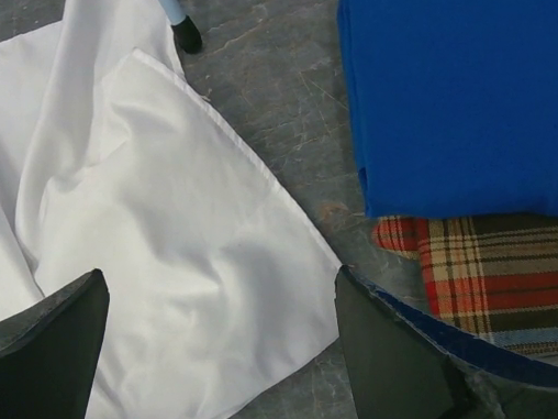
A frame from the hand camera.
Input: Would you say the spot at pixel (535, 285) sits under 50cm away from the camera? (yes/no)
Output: yes
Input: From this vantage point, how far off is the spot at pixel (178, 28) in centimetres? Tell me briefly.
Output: The depth is 39cm.
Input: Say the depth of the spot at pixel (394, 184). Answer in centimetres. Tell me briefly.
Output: It's about 25cm away.
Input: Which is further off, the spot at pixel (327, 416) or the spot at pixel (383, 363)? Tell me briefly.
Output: The spot at pixel (327, 416), it's more distant.
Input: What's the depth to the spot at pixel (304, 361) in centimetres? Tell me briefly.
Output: I'd estimate 28cm.
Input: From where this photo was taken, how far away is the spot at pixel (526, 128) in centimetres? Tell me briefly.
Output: It's roughly 25cm from the lens.
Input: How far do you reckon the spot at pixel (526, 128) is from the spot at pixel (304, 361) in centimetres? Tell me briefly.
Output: Estimated: 17cm.
